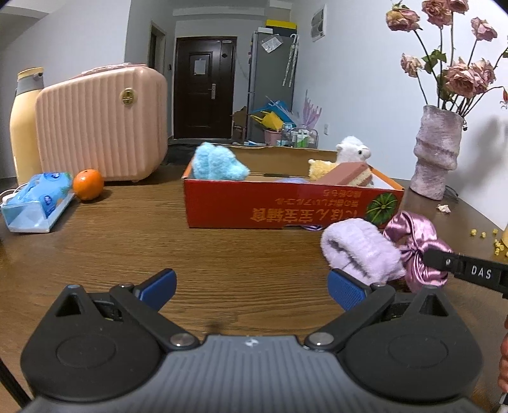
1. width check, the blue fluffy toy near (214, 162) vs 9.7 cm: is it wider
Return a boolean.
false
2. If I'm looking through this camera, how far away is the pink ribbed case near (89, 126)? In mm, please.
359 mm
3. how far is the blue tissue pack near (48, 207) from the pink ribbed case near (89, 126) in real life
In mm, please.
187 mm
